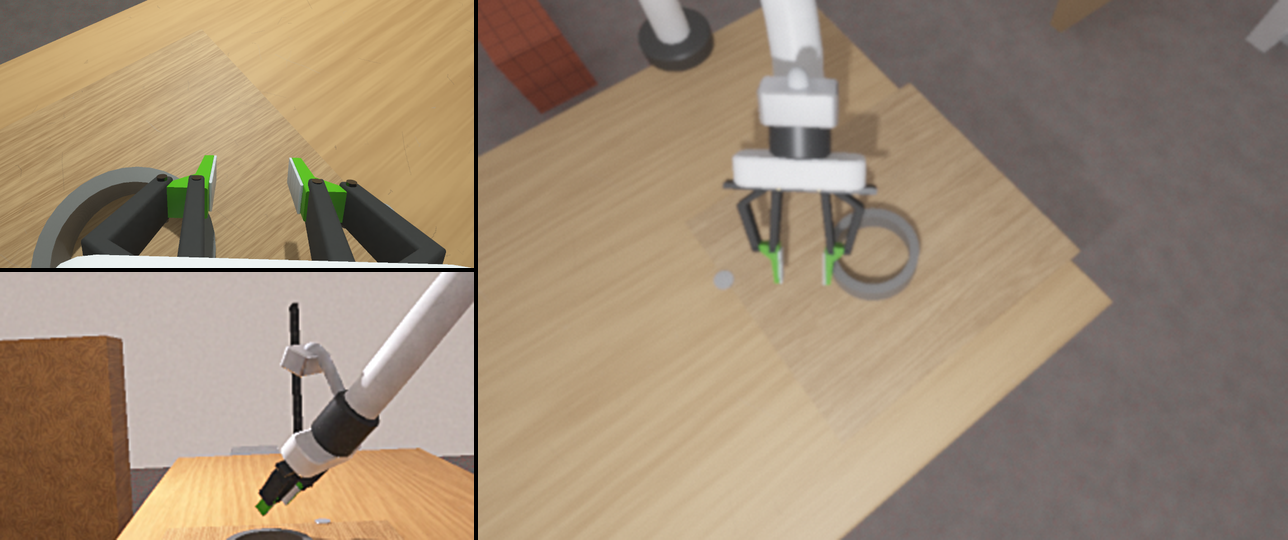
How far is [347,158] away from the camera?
0.223 metres

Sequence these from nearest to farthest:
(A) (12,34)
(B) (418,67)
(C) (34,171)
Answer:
(C) (34,171), (B) (418,67), (A) (12,34)

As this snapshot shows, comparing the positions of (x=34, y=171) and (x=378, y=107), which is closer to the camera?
(x=34, y=171)

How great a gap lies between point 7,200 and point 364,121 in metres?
0.253

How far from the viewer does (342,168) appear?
21.9 centimetres

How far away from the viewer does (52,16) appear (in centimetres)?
128.3

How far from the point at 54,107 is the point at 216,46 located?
0.440 feet

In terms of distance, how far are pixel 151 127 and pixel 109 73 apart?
0.206ft

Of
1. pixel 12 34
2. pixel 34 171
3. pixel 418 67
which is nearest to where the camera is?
pixel 34 171

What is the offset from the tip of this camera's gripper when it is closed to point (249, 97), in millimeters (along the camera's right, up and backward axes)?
(1, 48, -72)

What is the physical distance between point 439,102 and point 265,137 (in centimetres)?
14.9

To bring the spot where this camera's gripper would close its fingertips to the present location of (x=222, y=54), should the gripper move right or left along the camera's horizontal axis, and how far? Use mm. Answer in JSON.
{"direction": "left", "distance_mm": 20}

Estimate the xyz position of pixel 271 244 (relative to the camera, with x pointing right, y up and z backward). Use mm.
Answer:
(22, -69, -191)

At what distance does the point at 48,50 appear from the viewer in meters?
0.252

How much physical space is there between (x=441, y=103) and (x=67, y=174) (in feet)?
0.943

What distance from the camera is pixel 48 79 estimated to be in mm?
239

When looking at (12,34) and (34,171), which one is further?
(12,34)

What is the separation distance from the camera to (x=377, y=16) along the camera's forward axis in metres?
0.292

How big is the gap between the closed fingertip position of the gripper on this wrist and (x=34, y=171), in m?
0.147

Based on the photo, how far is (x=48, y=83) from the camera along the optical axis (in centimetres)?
23.7

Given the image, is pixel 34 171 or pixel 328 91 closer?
pixel 34 171

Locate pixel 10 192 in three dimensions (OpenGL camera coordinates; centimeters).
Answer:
(-14.5, -3.7, -19.6)

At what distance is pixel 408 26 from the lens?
0.946ft

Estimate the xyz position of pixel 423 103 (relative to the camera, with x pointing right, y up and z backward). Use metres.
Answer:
(0.151, 0.024, -0.249)

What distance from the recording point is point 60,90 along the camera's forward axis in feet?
0.770

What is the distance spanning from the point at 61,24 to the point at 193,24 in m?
1.259
